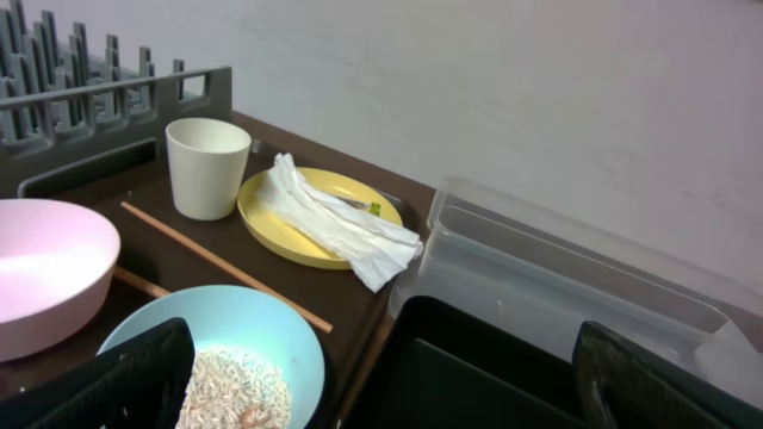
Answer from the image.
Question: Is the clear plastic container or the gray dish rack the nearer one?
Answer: the gray dish rack

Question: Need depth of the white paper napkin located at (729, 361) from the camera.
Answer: approx. 358 mm

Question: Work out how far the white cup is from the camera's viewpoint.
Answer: approx. 341 mm

